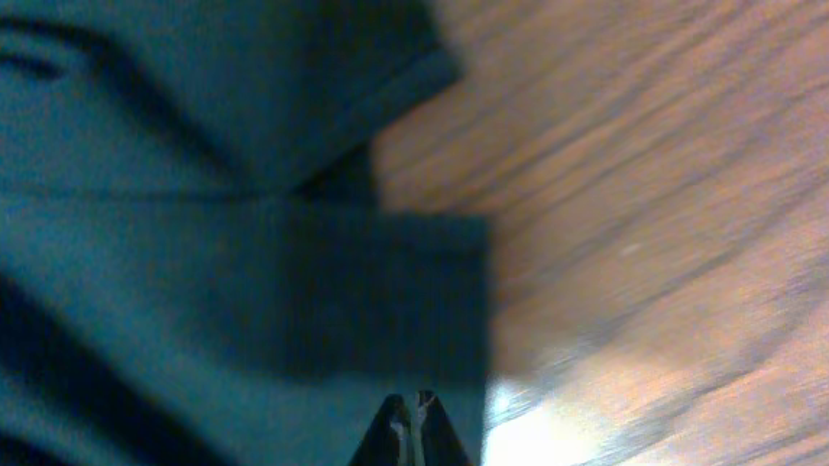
Query: On which side, left or right, of the fingers is the fabric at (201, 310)?
Result: left
Query: Approach-axis distance from fingertips to the fabric, please.
Result: roughly 1.2 inches
Query: vertical distance from gripper axis to the fabric (tool frame)?
Result: up 0.4 inches
